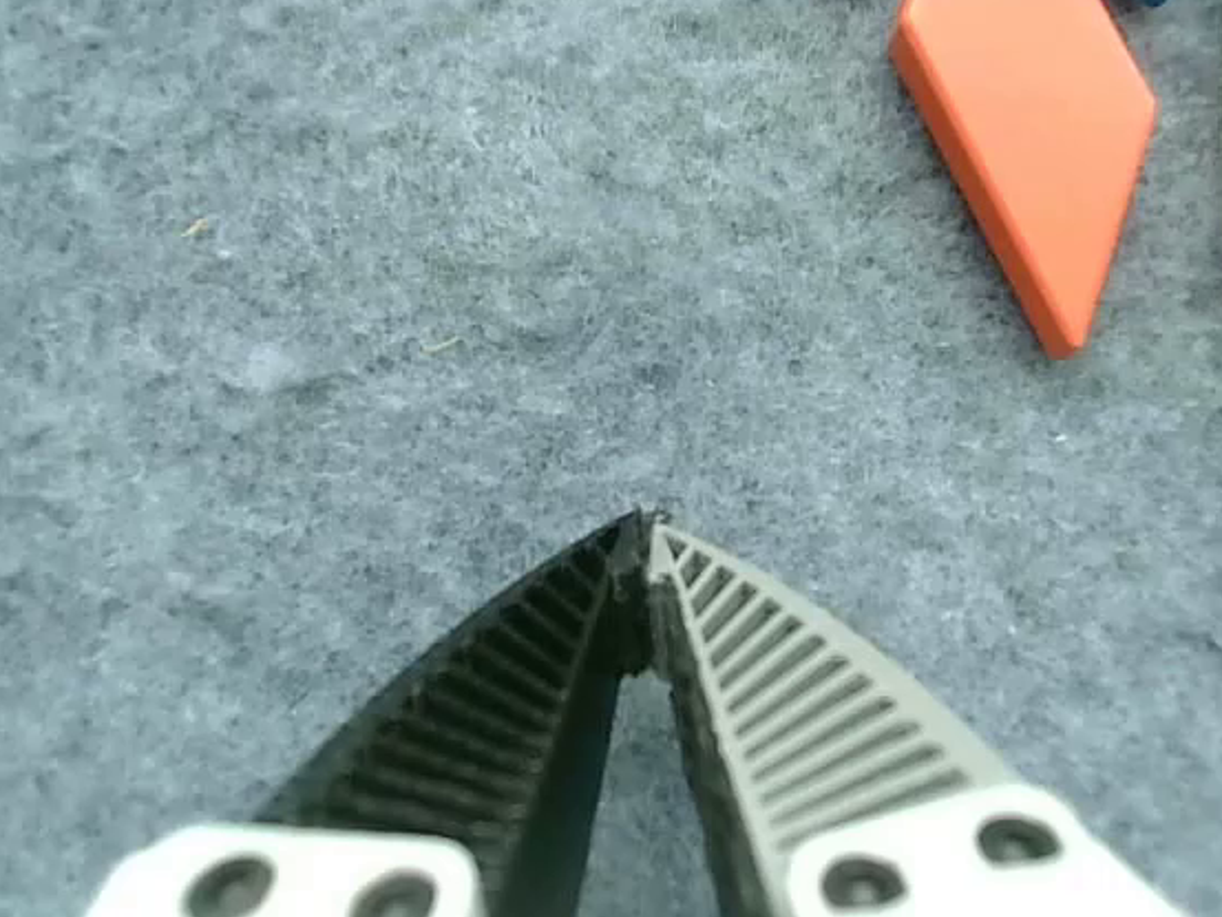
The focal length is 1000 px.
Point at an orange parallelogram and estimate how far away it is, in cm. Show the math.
Location: (1035, 98)
Edge pixels: (940, 146), (1126, 49)
Size in the image = √((1126 − 940)² + (146 − 49)²) = 210 px
Actual size ≈ 2.6 cm
Distance = focal length × actual size / size in the image = 1000 × 2.6 / 210 = 12.4 cm
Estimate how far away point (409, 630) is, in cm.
13.6
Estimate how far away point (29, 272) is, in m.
0.145
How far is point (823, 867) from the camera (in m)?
0.071
